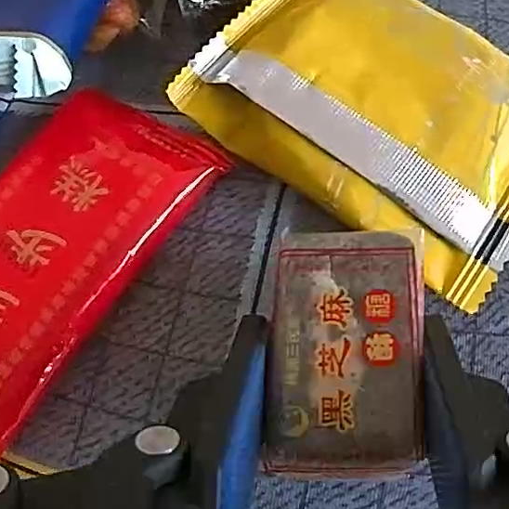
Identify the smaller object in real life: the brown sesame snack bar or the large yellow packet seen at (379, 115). the brown sesame snack bar
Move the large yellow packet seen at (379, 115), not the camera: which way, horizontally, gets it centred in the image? left
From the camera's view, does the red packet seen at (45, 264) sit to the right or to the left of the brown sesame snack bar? left
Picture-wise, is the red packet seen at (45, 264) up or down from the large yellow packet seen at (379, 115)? down
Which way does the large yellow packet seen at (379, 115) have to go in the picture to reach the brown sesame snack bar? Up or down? down
